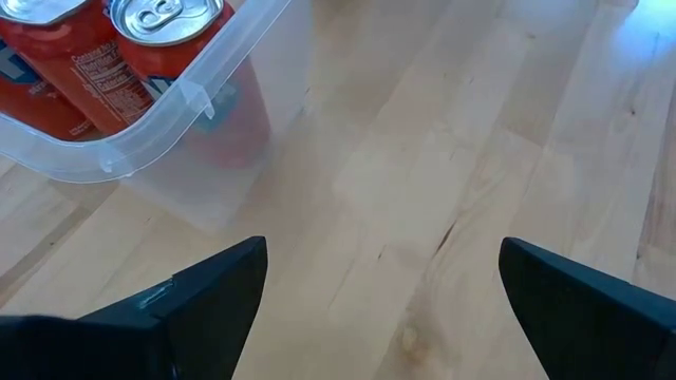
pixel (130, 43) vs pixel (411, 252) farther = pixel (411, 252)
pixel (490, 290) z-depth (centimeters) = 25.0
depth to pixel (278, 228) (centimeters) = 25.9
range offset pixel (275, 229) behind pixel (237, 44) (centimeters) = 12.2
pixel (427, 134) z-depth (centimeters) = 29.8
